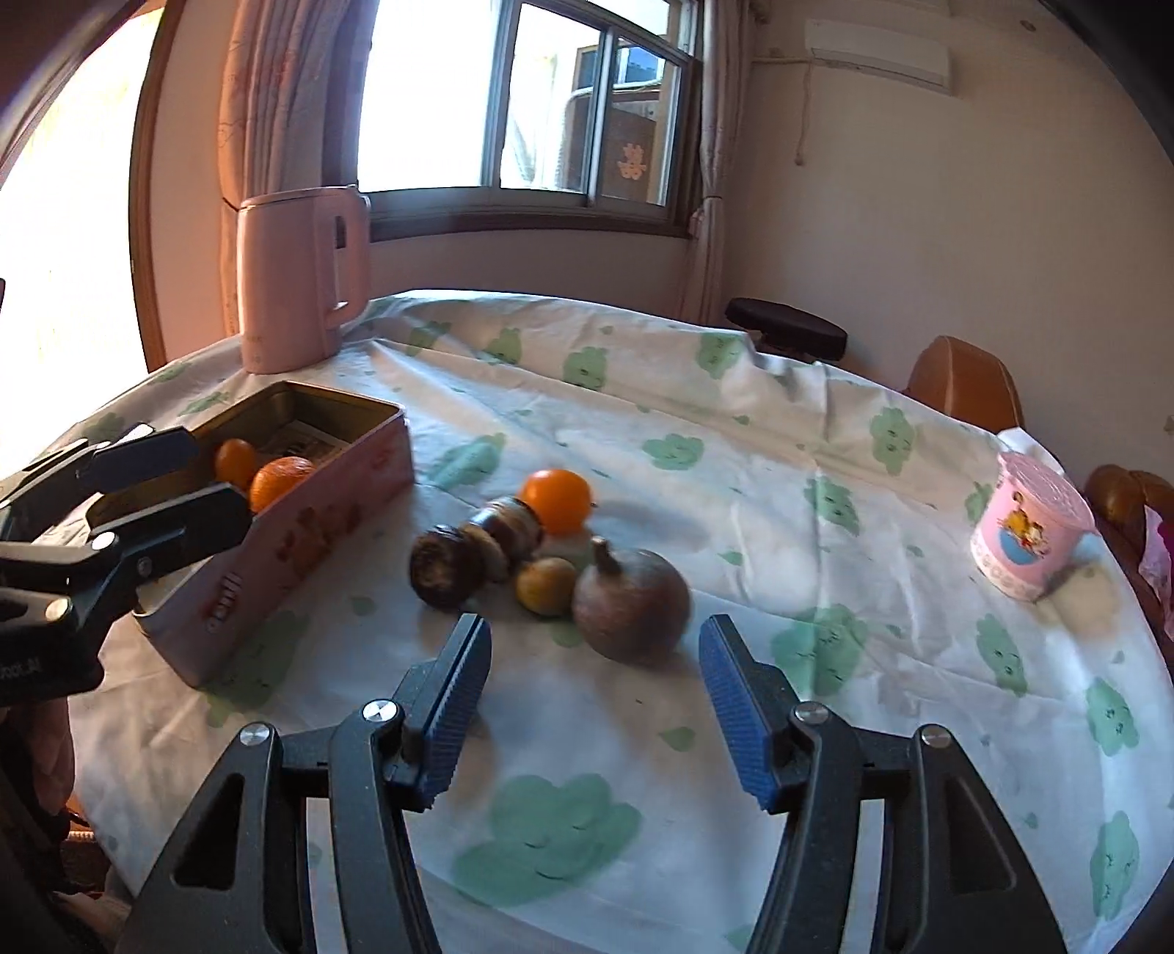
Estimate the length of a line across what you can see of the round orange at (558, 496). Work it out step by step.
Real size ≈ 3.8 cm
Opposite edges: (538, 471), (582, 526)
Size in pixels = √((582 − 538)² + (526 − 471)²) = 70 px
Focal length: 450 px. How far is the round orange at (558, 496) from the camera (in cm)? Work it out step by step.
Distance from the camera = focal length × real size / size in pixels = 450 × 3.8 / 70 = 24.4 cm
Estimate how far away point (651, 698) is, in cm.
16.9
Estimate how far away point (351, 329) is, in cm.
48.6
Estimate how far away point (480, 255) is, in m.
1.28
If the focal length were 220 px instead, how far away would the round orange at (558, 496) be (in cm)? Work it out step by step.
Distance from the camera = focal length × real size / size in pixels = 220 × 3.8 / 70 = 11.9 cm
